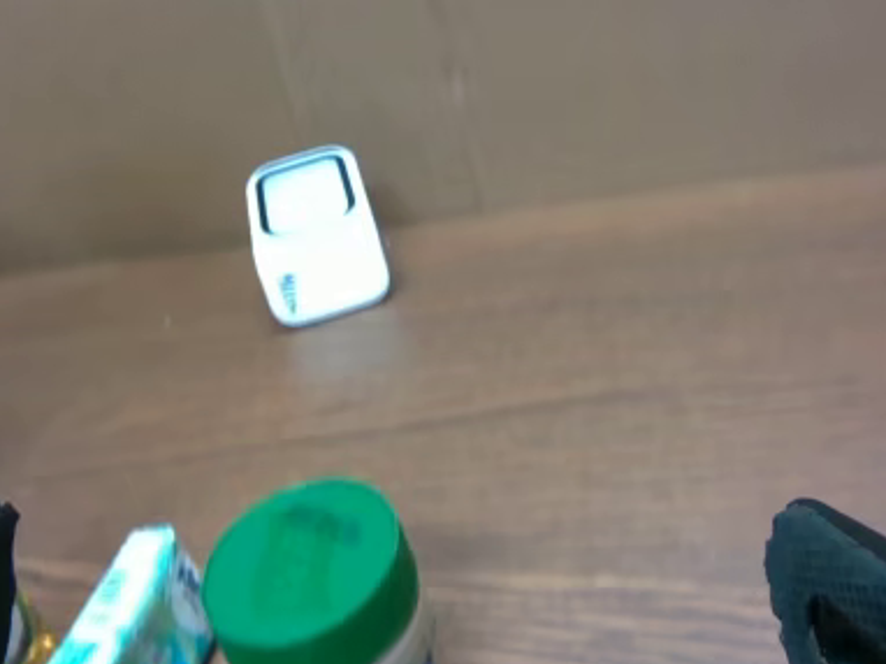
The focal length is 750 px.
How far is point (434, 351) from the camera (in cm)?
47.8
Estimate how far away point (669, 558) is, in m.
0.299
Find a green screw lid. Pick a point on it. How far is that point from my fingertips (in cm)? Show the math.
Where the fingertips would meet: pixel (409, 535), depth ≈ 9.5 cm
Green screw lid: pixel (311, 567), depth ≈ 23.2 cm
Forward = object depth − fingertip depth = 23.2 − 9.5 = 13.7 cm
Right of the fingertips ≈ -3.0 cm
Down from the fingertips ≈ 6.0 cm
Distance = √(forward² + right² + down²) = √(13.7² + (-3.0)² + 6.0²) = 15.3 cm
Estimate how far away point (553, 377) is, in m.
0.425
